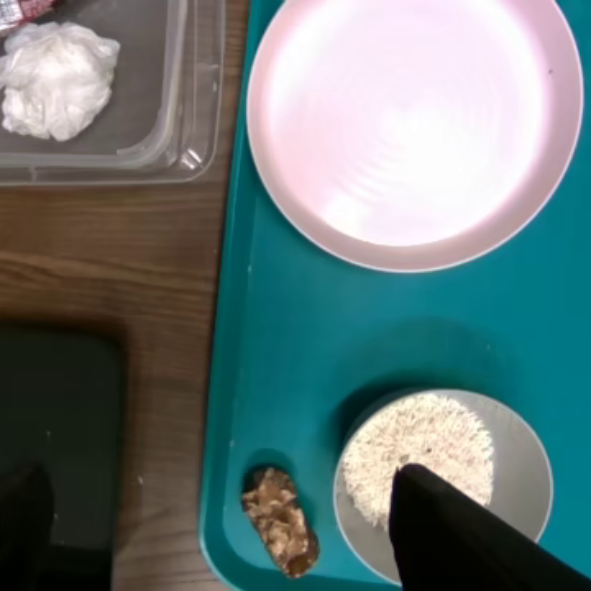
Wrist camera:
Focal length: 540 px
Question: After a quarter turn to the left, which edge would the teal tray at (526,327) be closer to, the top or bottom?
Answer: top

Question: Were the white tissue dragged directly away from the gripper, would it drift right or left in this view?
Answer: left

